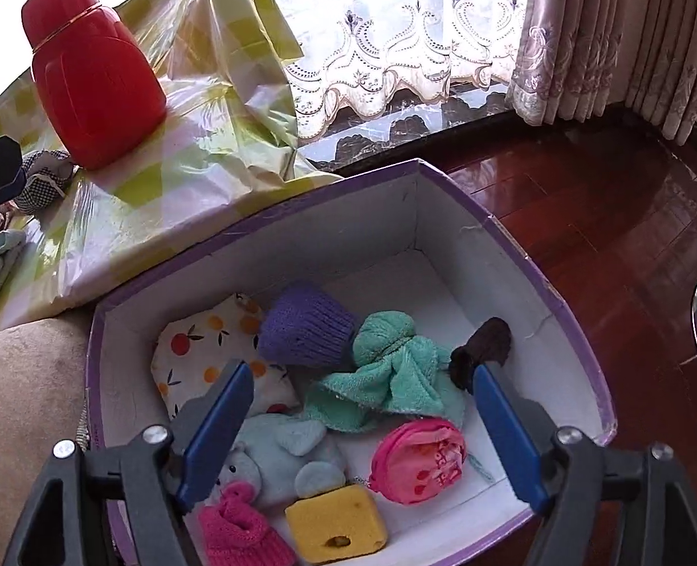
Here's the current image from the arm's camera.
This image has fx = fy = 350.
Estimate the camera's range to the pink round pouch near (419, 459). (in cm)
21.2

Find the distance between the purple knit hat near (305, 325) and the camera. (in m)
0.269

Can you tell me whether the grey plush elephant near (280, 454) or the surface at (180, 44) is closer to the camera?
grey plush elephant near (280, 454)

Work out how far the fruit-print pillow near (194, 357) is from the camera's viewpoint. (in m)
0.268

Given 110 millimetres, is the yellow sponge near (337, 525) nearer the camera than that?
no

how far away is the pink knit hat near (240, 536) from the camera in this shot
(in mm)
185

